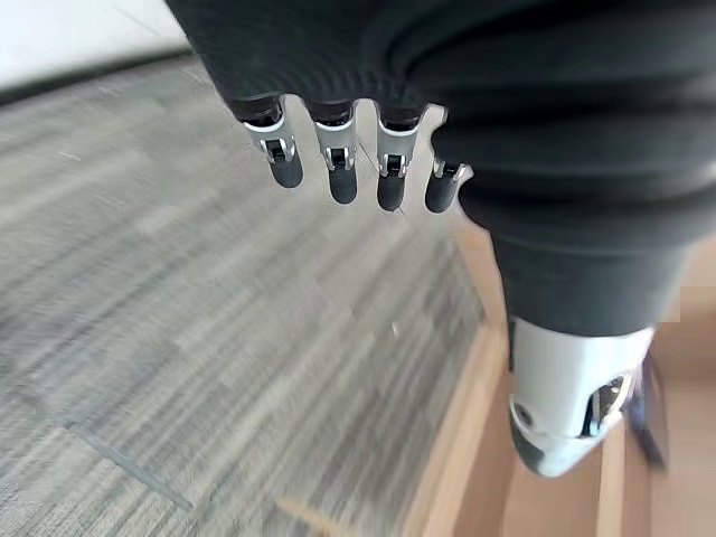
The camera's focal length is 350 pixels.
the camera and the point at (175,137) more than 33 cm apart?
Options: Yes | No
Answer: Yes
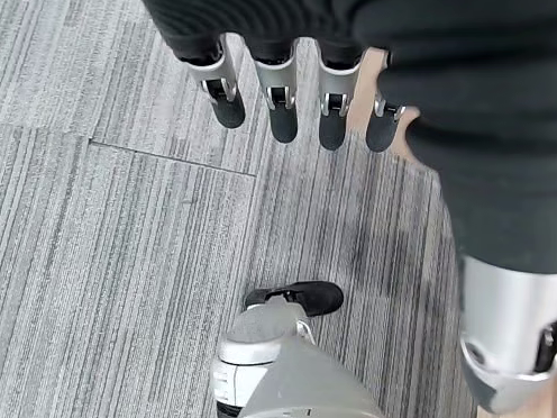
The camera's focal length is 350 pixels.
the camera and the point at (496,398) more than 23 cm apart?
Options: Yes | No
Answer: No
